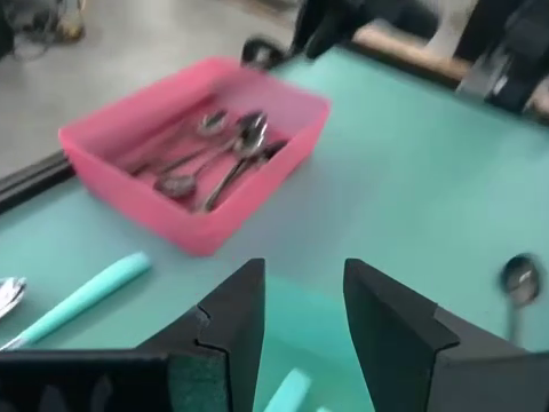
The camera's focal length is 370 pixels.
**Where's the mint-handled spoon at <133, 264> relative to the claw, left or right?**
left

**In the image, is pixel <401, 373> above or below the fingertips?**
below

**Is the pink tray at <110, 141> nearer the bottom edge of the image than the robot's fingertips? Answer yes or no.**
no

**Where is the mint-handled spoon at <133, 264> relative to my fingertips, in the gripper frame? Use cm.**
13.5 to the left / 10.4 down / 19.6 forward

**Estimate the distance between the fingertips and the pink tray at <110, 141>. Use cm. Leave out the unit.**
36.5

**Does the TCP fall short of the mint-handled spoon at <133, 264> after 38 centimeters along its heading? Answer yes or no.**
no

